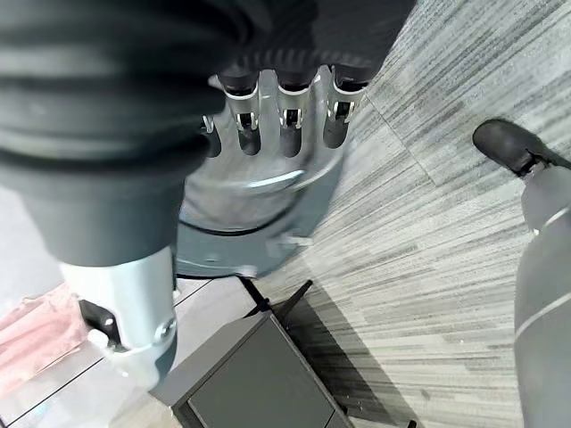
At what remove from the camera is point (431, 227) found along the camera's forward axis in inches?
27.68

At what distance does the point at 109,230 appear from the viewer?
75 mm

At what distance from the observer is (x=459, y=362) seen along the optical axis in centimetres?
80.7

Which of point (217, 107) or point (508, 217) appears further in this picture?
point (508, 217)

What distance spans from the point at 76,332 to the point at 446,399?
3.907ft

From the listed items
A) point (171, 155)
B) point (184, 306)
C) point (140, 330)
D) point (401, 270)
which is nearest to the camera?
point (171, 155)

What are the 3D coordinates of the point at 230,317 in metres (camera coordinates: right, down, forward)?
(-0.169, 0.375, 1.156)

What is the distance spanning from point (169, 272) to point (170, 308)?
0.75 inches

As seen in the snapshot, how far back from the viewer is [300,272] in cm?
100.0

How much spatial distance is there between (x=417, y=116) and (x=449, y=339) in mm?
618

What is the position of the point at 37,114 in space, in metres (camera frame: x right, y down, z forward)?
(-0.044, -0.021, 0.053)

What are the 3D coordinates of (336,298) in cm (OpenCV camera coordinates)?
(21.8, 24.1, 94.7)

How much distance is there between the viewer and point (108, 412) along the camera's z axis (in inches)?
35.41

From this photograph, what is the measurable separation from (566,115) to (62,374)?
4.515ft

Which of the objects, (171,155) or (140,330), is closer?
(171,155)

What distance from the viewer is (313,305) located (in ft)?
3.403

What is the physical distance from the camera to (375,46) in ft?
0.281

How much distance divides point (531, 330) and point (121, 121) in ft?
0.830

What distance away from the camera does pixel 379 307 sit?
0.870m

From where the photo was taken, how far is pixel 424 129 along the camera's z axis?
0.607 m

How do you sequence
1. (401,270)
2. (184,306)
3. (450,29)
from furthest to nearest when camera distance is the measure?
(184,306) > (401,270) > (450,29)

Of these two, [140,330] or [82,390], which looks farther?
[82,390]

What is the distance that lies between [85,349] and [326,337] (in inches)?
32.72
